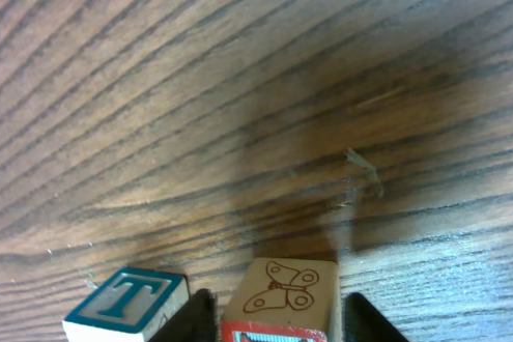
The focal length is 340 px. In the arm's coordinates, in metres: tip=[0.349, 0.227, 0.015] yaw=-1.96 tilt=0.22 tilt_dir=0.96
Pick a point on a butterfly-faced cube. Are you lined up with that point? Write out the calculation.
Butterfly-faced cube: at (281, 328)
Going straight down, the gripper lands at: (287, 308)
Error right in the picture: about 0.000 m
Error up in the picture: about 0.004 m
Picture right, in the arm's axes = (cos(yaw), sin(yaw)) = (cos(-1.96), sin(-1.96)) = (-0.379, -0.925)
Picture up, in the arm's axes = (-sin(yaw), cos(yaw)) = (0.925, -0.379)
Move = error right * picture right + error up * picture up = 0.000 * (-0.379, -0.925) + 0.004 * (0.925, -0.379) = (0.004, -0.002) m
Goal = tip + move = (0.349, 0.227) + (0.004, -0.002) = (0.353, 0.225) m
Length of the move = sqrt(0.004^2 + (-0.002)^2) = 0.004 m
Lined up (within 0.02 m)? 0.004 < 0.02, so yes
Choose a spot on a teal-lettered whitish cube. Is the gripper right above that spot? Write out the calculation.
Teal-lettered whitish cube: at (119, 316)
Going straight down, the gripper lands at: (287, 308)
Error right in the picture: about -0.057 m
Error up in the picture: about -0.014 m
Picture right, in the arm's axes = (cos(yaw), sin(yaw)) = (cos(-1.96), sin(-1.96)) = (-0.379, -0.925)
Picture up, in the arm's axes = (-sin(yaw), cos(yaw)) = (0.925, -0.379)
Move = error right * picture right + error up * picture up = -0.057 * (-0.379, -0.925) + (-0.014) * (0.925, -0.379) = (0.009, 0.058) m
Goal = tip + move = (0.349, 0.227) + (0.009, 0.058) = (0.358, 0.285) m
Length of the move = sqrt(0.009^2 + 0.058^2) = 0.059 m
Lined up (within 0.02 m)? 0.059 >= 0.02, so no
